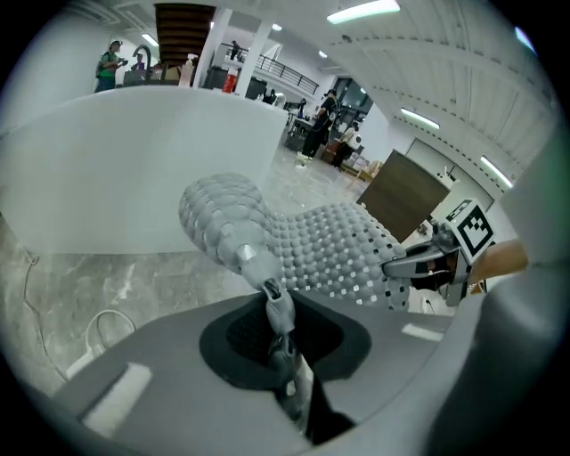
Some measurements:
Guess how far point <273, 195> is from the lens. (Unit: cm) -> 113.4 cm.
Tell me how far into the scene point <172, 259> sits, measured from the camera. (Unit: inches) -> 18.4 in.
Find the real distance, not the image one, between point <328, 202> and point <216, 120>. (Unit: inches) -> 55.1 in.
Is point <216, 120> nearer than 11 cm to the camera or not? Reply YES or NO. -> NO.
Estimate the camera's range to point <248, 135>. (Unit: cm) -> 30.7 cm.
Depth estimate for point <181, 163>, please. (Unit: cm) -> 28.1 cm.
